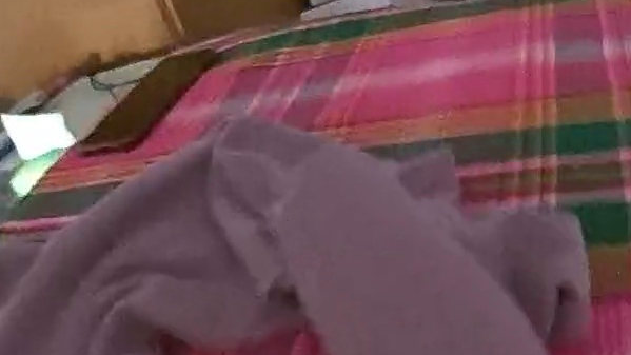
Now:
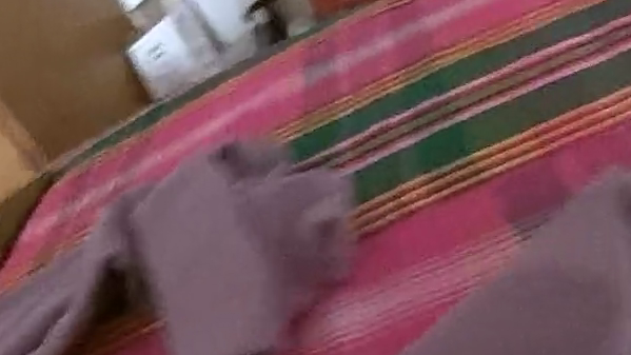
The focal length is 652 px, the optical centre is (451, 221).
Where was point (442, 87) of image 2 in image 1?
out of view
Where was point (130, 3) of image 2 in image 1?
out of view
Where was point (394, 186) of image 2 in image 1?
out of view
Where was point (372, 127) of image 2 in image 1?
out of view
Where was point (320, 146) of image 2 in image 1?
[588, 147]
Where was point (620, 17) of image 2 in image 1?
out of view
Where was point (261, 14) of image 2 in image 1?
out of view
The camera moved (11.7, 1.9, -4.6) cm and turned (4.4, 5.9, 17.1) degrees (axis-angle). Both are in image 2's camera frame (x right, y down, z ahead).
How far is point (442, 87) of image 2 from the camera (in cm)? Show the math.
In image 1: out of view, so can't triangulate
Depth by eye ≈ 41.8 cm
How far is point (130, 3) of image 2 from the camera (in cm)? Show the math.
In image 1: out of view, so can't triangulate
Depth by eye ≈ 146.4 cm
